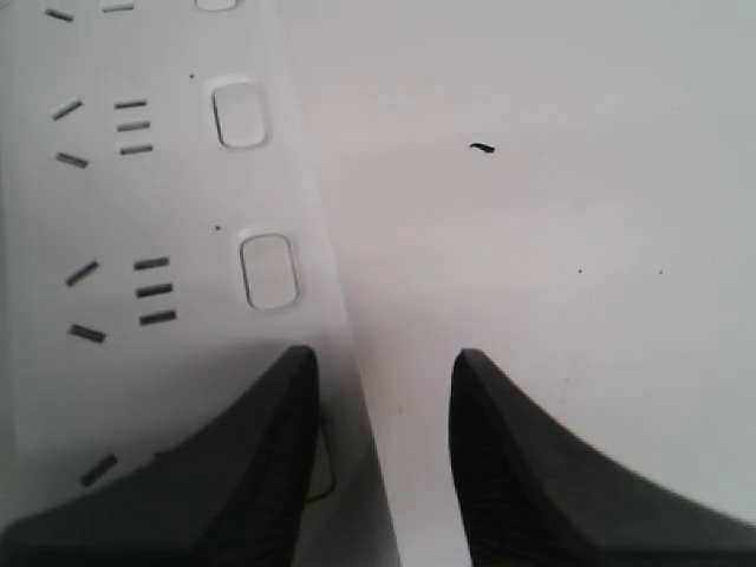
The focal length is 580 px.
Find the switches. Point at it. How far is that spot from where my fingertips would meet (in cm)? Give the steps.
Where the fingertips would meet: pixel (384, 422), depth ≈ 12.0 cm
Switches: pixel (268, 272), depth ≈ 13.5 cm
Ahead = object depth - fingertip depth = 13.5 - 12.0 = 1.5 cm
Right of the fingertips ≈ -2.7 cm
Down from the fingertips ≈ -3.1 cm
Total distance = √(ahead² + right² + down²) = √(1.5² + (-2.7)² + (-3.1)²) = 4.4 cm
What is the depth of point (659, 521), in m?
0.059
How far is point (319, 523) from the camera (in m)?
0.121
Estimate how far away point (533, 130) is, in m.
0.191
